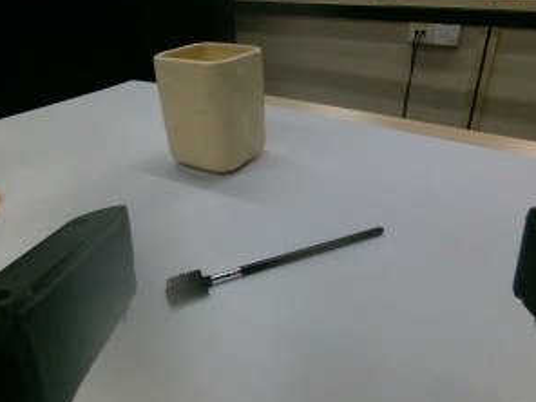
the cup @ [209, 73] how wide
Measure in centimetres. 10
How far away from the viewer does the dark-handled comb brush sit (centimetres)? 25
The cup @ [209, 73] to the dark-handled comb brush @ [191, 283], how far (centimetres)? 18
